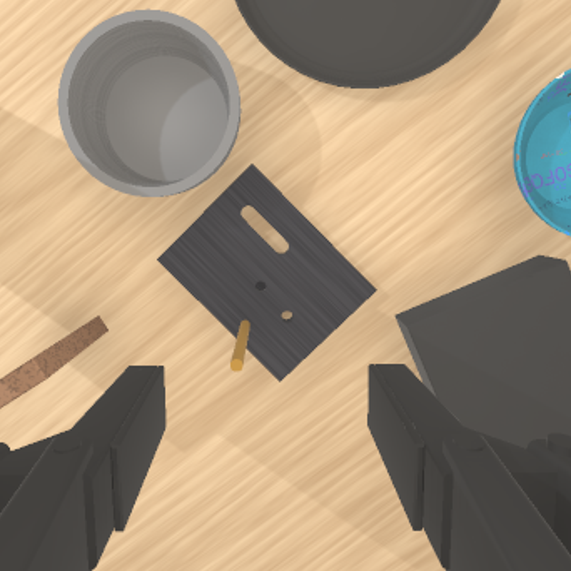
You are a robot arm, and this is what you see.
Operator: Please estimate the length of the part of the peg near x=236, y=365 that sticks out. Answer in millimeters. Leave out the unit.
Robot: 65
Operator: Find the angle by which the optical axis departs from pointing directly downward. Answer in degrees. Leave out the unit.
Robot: 10
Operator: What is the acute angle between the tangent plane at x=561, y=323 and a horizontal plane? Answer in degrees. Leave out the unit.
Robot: 0
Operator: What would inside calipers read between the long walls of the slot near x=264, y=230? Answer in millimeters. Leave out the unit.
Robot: 8
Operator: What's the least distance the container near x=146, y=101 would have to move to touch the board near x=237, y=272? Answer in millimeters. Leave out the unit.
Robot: 11
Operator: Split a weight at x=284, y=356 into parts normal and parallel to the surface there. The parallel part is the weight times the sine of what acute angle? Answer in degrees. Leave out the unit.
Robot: 0
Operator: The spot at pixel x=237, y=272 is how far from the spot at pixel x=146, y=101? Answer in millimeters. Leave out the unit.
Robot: 107
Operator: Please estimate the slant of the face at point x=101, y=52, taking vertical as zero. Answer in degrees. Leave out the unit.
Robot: 4
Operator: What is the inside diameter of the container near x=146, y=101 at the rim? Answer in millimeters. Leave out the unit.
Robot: 76
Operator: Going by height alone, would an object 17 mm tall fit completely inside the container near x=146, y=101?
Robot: yes
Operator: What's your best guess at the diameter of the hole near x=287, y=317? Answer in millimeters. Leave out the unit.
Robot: 7
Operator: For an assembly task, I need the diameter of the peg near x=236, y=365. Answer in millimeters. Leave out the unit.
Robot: 5
